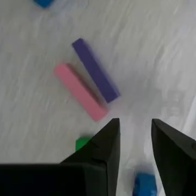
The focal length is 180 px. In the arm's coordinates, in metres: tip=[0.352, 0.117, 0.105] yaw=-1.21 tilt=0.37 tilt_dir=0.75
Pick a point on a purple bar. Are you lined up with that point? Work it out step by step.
Purple bar: pixel (96, 71)
Spot straight below the gripper: (139, 111)
Offset right in the picture: about -0.046 m
Offset up in the picture: about 0.045 m
Picture right, in the arm's axes = (cos(yaw), sin(yaw)) = (cos(-1.21), sin(-1.21)) = (0.353, -0.936)
Picture up, in the arm's axes = (-sin(yaw), cos(yaw)) = (0.936, 0.353)
Move = offset right * picture right + offset up * picture up = -0.046 * (0.353, -0.936) + 0.045 * (0.936, 0.353) = (0.026, 0.059) m
Target = tip + move = (0.352, 0.117) + (0.026, 0.059) = (0.378, 0.176) m
Distance to move = sqrt(0.026^2 + 0.059^2) = 0.064 m
Lined up (within 0.02 m)? 0.064 >= 0.02, so no
